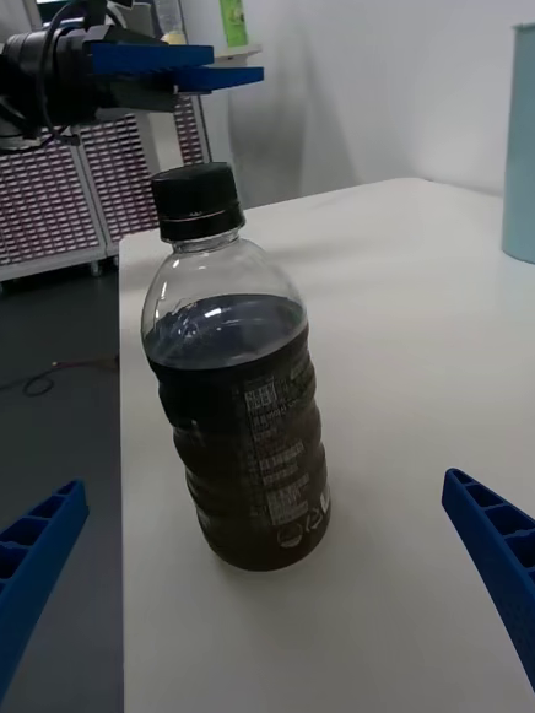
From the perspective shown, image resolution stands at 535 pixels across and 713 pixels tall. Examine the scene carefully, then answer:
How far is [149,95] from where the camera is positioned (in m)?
0.467

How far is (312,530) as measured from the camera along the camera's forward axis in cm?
23.0

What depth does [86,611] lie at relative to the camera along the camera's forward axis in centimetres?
110.1

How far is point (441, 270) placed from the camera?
53.5 centimetres

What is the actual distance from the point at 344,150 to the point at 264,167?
33.08 inches

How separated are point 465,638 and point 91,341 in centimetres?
240.3

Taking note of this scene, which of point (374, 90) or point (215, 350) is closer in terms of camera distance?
point (215, 350)

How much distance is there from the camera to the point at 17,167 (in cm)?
287.6

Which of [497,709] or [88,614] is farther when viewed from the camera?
[88,614]

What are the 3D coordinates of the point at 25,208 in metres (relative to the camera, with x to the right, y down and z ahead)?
(-1.522, -0.933, 2.982)

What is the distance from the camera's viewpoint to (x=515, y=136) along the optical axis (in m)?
0.488

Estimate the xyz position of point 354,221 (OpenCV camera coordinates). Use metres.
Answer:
(0.136, -0.213, 0.759)

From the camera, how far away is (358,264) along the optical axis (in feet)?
1.930

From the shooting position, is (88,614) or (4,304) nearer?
(88,614)

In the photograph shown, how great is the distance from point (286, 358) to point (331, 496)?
11.9 cm

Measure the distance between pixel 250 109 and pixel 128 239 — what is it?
56.32 inches

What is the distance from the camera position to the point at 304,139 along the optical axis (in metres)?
1.526

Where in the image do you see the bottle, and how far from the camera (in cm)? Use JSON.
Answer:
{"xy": [239, 399], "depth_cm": 18.3}
